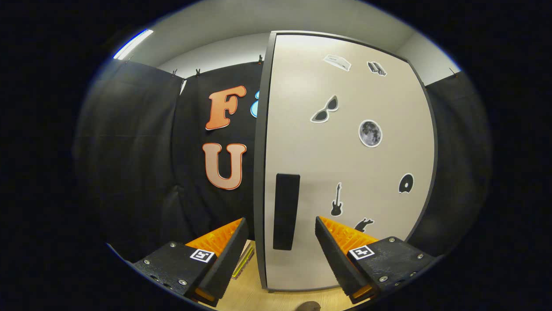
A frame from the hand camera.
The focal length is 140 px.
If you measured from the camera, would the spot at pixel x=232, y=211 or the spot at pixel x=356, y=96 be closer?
The spot at pixel x=356, y=96 is in front.
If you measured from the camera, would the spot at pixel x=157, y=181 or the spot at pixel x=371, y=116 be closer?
The spot at pixel x=371, y=116 is in front.
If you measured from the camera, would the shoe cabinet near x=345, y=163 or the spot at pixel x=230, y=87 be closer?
The shoe cabinet near x=345, y=163 is in front.
